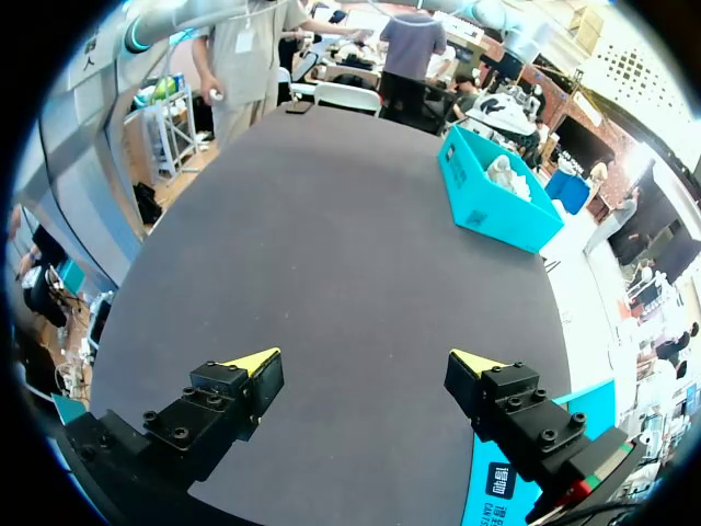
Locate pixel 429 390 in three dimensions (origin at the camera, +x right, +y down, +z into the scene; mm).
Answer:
(93, 175, 292)

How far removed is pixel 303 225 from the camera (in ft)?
1.327

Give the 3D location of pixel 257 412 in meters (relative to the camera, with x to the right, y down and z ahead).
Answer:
(-0.046, 0.060, 0.076)

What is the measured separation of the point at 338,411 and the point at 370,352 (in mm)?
95

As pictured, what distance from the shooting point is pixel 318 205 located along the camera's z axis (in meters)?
0.442

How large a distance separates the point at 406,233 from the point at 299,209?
217mm

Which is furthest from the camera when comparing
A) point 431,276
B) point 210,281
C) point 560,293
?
point 560,293

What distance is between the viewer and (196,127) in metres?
1.634

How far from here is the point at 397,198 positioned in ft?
1.672

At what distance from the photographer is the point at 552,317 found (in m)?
0.433

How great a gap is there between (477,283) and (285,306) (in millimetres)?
357

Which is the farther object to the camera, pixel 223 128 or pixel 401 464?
pixel 223 128

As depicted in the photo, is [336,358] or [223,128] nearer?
[336,358]

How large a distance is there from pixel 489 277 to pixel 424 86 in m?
1.615

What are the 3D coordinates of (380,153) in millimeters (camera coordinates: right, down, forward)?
(44, -342, 622)

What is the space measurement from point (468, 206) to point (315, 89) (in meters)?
1.262

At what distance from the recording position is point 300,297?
329mm

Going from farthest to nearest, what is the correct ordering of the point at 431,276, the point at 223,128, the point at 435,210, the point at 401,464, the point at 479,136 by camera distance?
the point at 223,128, the point at 479,136, the point at 435,210, the point at 431,276, the point at 401,464

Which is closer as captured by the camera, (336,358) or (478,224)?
(336,358)

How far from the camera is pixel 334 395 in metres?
0.264

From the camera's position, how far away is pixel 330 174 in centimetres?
50.8

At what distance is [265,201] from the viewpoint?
0.419 meters

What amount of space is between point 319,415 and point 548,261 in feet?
5.594
